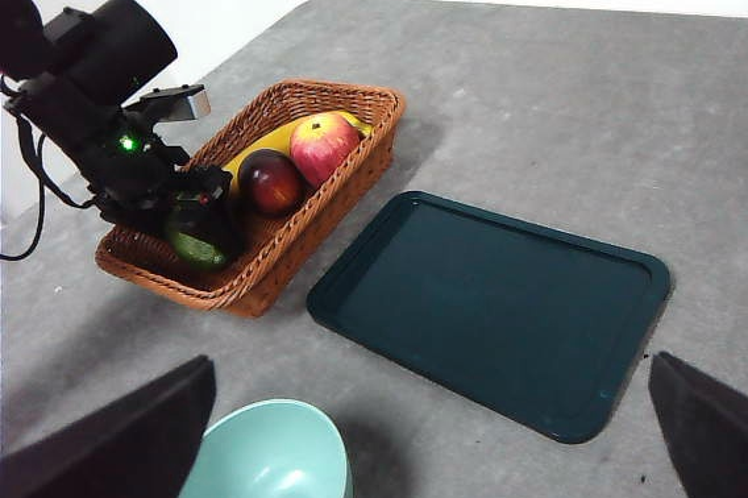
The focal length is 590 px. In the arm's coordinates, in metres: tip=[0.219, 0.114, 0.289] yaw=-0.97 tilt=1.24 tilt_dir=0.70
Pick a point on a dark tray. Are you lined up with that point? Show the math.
Dark tray: pixel (493, 303)
Going straight down, the gripper lands: below the picture
Error right in the picture ≈ -0.021 m
Error up in the picture ≈ 0.244 m
Picture right, in the arm's axes = (cos(yaw), sin(yaw)) = (cos(-0.97), sin(-0.97)) = (0.565, -0.825)
Picture up, in the arm's axes = (-sin(yaw), cos(yaw)) = (0.825, 0.565)
Move = error right × picture right + error up × picture up = -0.021 × (0.565, -0.825) + 0.244 × (0.825, 0.565) = (0.189, 0.155) m
Goal = tip + move = (0.219, 0.114) + (0.189, 0.155) = (0.408, 0.269) m
Distance to move = √(0.189² + 0.155²) = 0.244 m
Lined up (within 0.02 m)? 0.244 ≥ 0.02, so no
